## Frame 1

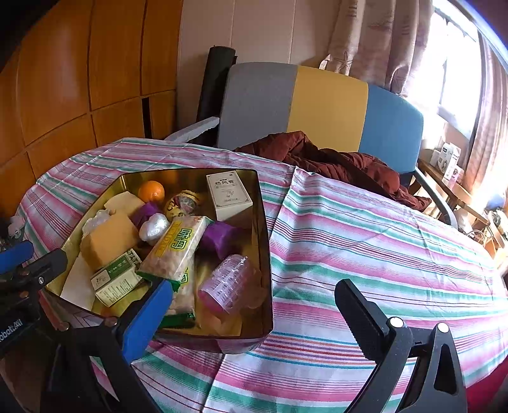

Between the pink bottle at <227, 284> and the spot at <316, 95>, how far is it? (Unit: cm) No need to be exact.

97

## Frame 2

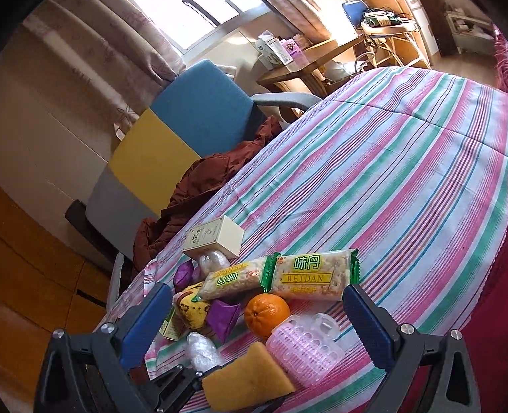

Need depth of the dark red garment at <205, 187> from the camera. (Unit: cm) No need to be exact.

59

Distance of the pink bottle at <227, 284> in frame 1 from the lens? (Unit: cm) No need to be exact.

18

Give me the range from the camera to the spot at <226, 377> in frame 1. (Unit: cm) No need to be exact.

14

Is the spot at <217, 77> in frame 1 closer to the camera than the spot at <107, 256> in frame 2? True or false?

True.

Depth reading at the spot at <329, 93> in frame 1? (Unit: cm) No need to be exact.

75

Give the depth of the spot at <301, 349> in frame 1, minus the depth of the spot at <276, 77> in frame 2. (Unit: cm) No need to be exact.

-71

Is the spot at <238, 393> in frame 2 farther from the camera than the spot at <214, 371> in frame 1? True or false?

False.

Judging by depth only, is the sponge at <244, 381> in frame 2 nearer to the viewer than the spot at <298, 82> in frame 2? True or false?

True.

